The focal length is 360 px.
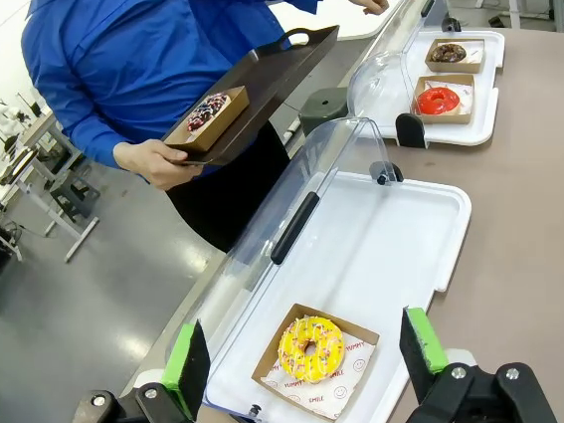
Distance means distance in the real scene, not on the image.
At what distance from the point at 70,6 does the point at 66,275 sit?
270.5 centimetres

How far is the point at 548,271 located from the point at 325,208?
396mm

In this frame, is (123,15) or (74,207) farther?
(74,207)

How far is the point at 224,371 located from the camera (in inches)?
20.52

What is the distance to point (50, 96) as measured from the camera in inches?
24.02

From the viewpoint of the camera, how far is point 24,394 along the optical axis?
1950mm

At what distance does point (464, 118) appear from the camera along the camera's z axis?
24.18 inches

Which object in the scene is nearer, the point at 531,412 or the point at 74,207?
the point at 531,412

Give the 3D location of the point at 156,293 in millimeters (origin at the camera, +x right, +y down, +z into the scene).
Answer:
(-768, 497, 2076)

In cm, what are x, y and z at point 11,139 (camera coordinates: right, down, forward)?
(-253.2, -67.2, 264.8)

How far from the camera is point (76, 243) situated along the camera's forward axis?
2.806 m

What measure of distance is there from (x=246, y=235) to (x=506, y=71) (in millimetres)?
712

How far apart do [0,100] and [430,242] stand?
5288mm

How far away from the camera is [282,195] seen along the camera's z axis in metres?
0.438

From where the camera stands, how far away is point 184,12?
2.182ft

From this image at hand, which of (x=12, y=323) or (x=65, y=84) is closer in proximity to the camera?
(x=65, y=84)

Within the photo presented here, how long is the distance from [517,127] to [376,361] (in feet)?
1.660

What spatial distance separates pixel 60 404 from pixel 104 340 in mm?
573

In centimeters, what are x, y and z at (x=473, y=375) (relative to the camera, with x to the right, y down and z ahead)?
(5.5, 4.7, 8.6)

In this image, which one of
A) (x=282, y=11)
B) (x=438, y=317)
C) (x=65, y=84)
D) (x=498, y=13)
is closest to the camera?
(x=438, y=317)

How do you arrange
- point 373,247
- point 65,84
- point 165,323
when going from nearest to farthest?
1. point 373,247
2. point 65,84
3. point 165,323

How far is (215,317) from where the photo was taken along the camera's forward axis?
0.370 metres

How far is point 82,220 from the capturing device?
3122mm
